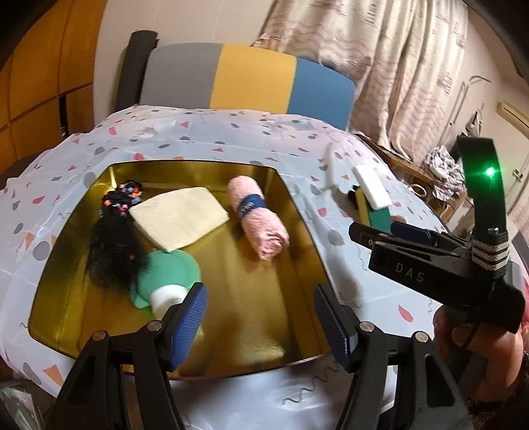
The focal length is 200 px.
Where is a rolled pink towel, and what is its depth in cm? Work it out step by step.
Pixel: (258, 218)
Endpoints: (241, 225), (268, 208)
Size in pixels = sqrt((268 - 241)^2 + (225 - 208)^2) = 32 px
Real size ≈ 3.8 cm
Distance = focal length * real size / size in pixels = 200 * 3.8 / 32 = 23.8 cm
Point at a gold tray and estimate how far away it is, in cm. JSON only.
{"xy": [251, 307], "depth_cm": 20.3}
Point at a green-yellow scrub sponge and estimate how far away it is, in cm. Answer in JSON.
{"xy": [377, 217], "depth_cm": 34.6}
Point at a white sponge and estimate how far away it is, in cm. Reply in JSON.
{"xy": [372, 190], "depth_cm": 34.3}
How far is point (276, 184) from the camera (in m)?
0.306
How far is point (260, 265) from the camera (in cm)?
24.2
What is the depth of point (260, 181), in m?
0.328
